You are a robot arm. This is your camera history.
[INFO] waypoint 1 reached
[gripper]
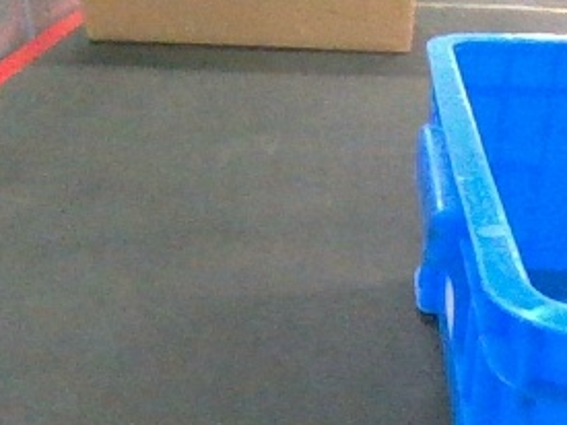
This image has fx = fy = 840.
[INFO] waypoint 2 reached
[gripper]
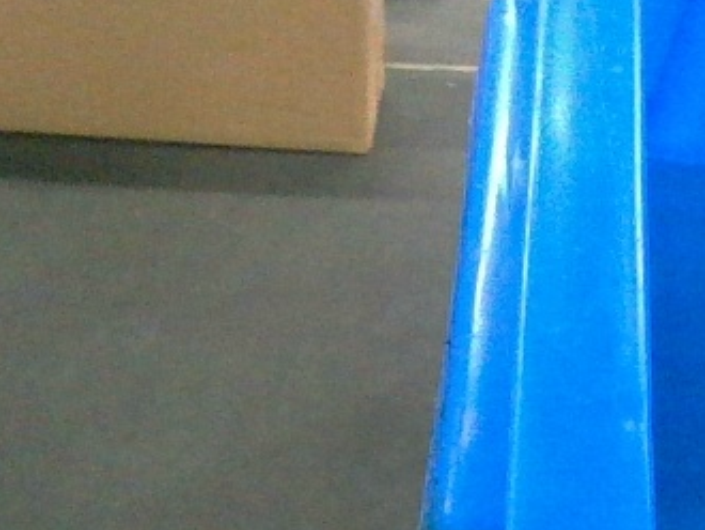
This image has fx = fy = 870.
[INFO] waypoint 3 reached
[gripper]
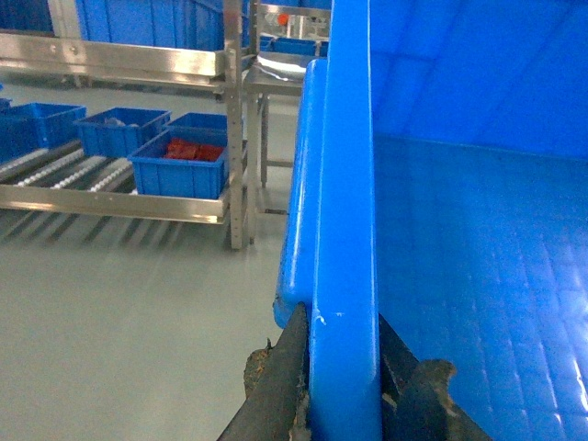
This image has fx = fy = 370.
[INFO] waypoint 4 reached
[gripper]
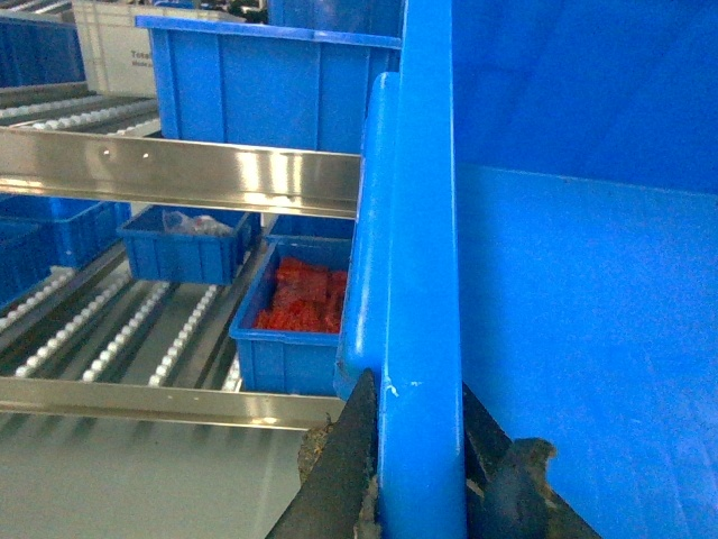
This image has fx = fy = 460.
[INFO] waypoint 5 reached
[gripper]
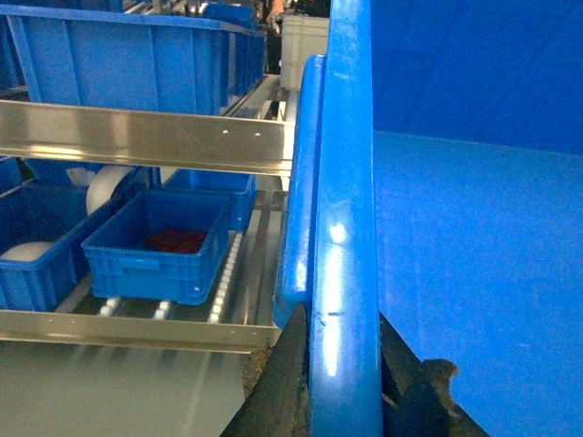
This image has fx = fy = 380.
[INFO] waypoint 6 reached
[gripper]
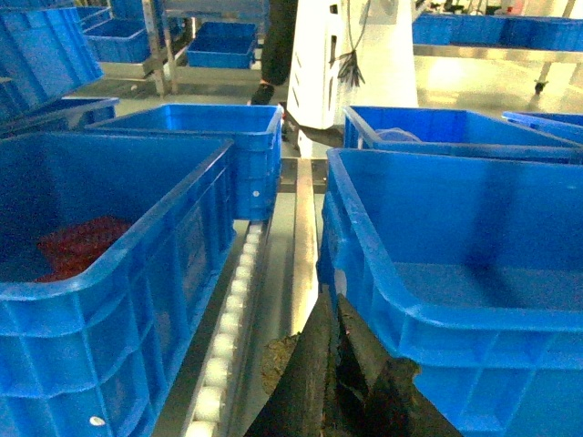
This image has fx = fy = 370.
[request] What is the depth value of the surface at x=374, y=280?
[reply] Roughly 19.4 cm.
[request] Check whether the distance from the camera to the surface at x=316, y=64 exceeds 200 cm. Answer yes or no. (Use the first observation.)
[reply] No.
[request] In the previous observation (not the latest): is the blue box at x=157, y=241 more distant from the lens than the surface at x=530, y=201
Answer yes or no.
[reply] Yes.
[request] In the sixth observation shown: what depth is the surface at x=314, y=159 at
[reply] Roughly 102.9 cm.
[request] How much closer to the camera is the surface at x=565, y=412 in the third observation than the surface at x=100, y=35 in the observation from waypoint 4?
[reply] 106.0 cm.
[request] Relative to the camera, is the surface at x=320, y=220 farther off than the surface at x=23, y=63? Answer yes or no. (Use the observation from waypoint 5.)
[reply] No.
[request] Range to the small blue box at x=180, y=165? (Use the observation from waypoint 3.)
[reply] Roughly 137.2 cm.
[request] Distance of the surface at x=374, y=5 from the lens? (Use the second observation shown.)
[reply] Roughly 91.8 cm.
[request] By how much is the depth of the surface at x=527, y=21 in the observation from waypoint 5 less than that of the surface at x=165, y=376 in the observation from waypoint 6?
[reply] 10.6 cm.
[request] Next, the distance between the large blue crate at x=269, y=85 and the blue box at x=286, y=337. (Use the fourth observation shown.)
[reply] Roughly 47.9 cm.
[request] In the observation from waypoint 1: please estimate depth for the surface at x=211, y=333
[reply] Roughly 54.1 cm.
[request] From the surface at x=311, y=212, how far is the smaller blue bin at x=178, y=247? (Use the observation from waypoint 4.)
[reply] Roughly 78.8 cm.
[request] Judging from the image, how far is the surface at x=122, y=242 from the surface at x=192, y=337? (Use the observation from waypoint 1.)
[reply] Roughly 15.8 cm.
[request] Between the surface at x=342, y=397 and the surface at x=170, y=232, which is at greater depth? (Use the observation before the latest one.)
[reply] The surface at x=170, y=232.
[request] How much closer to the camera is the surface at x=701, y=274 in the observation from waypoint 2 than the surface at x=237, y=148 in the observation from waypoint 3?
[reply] 115.1 cm.
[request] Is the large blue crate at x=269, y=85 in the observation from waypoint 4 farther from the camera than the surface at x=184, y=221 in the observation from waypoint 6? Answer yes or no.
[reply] Yes.
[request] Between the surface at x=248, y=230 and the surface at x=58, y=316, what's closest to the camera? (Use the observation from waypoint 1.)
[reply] The surface at x=58, y=316.
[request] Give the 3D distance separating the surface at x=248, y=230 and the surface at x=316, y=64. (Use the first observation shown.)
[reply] Roughly 52.0 cm.
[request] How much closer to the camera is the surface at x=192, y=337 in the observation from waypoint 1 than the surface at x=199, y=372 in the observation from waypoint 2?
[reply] 10.8 cm.
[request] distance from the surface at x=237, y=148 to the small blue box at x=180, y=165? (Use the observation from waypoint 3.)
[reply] Roughly 22.2 cm.
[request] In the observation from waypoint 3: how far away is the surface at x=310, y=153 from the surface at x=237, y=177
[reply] Roughly 142.0 cm.
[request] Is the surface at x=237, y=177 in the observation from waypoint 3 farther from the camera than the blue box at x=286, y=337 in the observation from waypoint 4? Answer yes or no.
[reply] Yes.
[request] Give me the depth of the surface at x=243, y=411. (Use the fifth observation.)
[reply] Roughly 6.8 cm.
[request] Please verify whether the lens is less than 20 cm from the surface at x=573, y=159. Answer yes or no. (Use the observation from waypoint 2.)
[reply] Yes.
